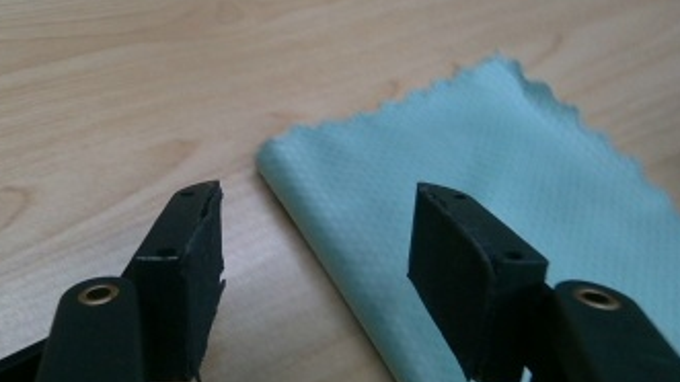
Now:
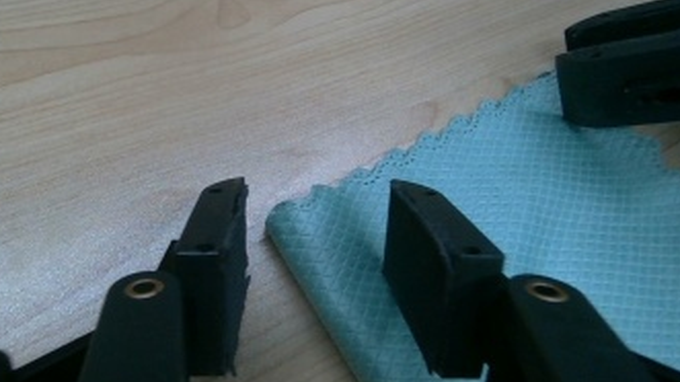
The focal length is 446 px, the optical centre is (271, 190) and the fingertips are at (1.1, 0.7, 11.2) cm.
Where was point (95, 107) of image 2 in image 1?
[119, 79]
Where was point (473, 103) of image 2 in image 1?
[427, 81]
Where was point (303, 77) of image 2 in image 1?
[287, 60]
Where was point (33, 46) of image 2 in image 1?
[69, 34]
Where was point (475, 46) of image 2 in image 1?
[431, 39]
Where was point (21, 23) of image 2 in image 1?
[59, 18]
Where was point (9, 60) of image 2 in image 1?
[49, 44]
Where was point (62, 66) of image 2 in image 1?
[92, 49]
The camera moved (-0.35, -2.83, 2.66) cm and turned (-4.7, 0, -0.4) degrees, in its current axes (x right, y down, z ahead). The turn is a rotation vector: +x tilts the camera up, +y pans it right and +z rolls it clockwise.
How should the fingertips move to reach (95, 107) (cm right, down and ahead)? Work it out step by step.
Match in image 1: (119, 79)
Lens distortion: small
Without the rotation = (119, 79) rotated by (4.7, 0, 0.4) degrees = (116, 38)
Disparity in y = 38 - 107 = -69 px
Pixels from centre = 38 - 190 = -152 px
Depth = (focal length · move down - pixels from centre · move ahead) / disparity = (446 · (-2.83) - (-152) · 2.66) / (-69) = (-1262.18 - (-404.32)) / (-69) = -857.86 / (-69) = 12.4 cm
Right of the camera = (x - centre x) · depth / focal length = (95 - 271) · 12.4 / 446 = -4.9 cm
Down from the camera = (y - centre y) · depth / focal length = (107 - 190) · 12.4 / 446 = -2.3 cm
From the fingertips = (right, down, depth) - fingertips = (-4.9, -2.3, 12.4) - (1.1, 0.7, 11.2) = (-6.0, -3.0, 1.2) cm
Would the fingertips close on that exact spot? no
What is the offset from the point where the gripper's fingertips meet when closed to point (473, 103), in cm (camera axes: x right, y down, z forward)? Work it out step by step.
Match in image 1: (427, 81)
Lens distortion: small
Without the rotation = (427, 81) rotated by (4.7, 0, 0.4) degrees = (432, 42)
Disparity in y = 42 - 103 = -61 px
Pixels from centre = 42 - 190 = -148 px
Depth = (focal length · move down - pixels from centre · move ahead) / disparity = (446 · (-2.83) - (-148) · 2.66) / (-61) = (-1262.18 - (-393.68)) / (-61) = -868.5 / (-61) = 14.2 cm
Right of the camera = (x - centre x) · depth / focal length = (473 - 271) · 14.2 / 446 = 6.4 cm
Down from the camera = (y - centre y) · depth / focal length = (103 - 190) · 14.2 / 446 = -2.8 cm
From the fingertips = (right, down, depth) - fingertips = (6.4, -2.8, 14.2) - (1.1, 0.7, 11.2) = (5.3, -3.5, 3.0) cm
Would the fingertips close on that exact spot? no
